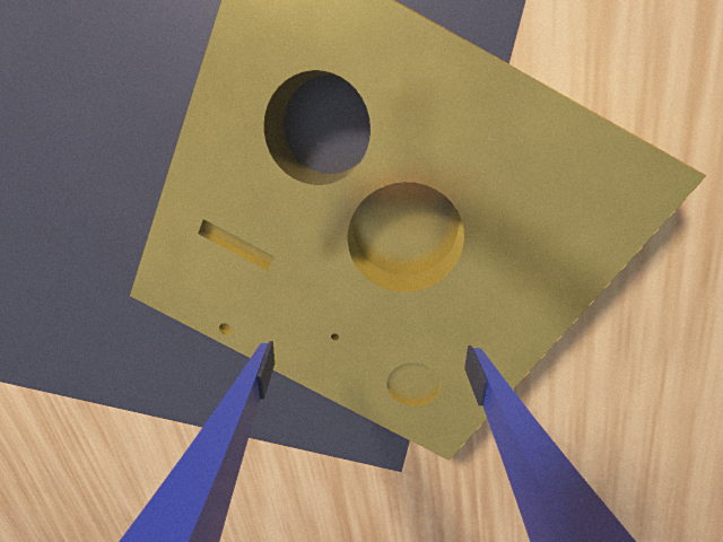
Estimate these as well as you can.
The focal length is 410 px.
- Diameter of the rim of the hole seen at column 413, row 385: 3 centimetres
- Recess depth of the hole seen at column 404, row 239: 2 centimetres
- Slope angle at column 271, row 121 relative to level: 90 degrees
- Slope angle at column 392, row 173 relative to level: 0 degrees
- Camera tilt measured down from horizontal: 67 degrees
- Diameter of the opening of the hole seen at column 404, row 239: 5 centimetres
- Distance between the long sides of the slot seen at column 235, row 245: 1 centimetre
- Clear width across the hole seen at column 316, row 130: 5 centimetres
